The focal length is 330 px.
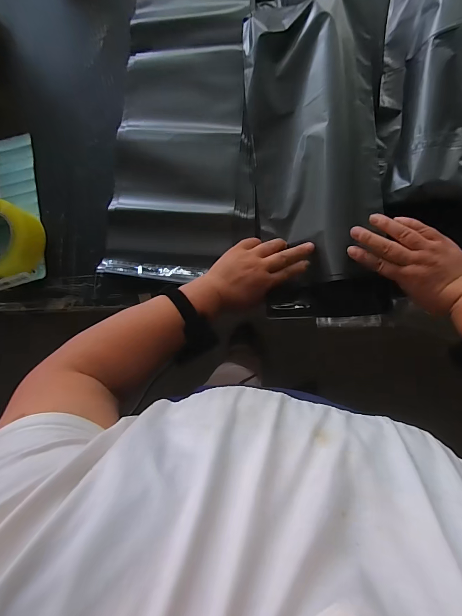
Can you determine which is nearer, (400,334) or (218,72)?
(218,72)

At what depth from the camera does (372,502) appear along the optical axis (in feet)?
0.706

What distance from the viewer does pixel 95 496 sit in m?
0.179

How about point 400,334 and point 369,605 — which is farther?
point 400,334

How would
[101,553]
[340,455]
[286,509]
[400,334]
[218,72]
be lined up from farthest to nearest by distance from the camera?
[400,334] → [218,72] → [340,455] → [286,509] → [101,553]

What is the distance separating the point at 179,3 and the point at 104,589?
0.797 metres

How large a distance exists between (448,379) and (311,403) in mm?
822

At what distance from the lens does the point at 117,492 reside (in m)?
0.182

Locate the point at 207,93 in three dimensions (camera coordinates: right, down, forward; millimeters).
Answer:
(-38, -369, 564)

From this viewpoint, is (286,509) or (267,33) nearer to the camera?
(286,509)

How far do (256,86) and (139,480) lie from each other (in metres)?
0.552

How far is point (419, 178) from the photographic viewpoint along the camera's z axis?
0.443 m

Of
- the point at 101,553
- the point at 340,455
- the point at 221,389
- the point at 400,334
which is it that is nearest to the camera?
the point at 101,553

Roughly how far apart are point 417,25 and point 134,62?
0.458 m

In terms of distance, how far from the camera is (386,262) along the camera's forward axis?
41.4 cm

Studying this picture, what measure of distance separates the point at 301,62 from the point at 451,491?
570mm

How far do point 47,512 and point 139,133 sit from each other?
1.858ft

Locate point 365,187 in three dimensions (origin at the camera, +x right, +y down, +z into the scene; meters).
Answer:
(0.192, -0.172, 0.456)

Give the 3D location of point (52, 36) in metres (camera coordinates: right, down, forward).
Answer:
(-0.333, -0.511, 0.624)

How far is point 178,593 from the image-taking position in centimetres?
14.9

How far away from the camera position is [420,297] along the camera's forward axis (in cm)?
40.9

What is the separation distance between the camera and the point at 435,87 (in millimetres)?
446

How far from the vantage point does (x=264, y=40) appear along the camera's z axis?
0.497m
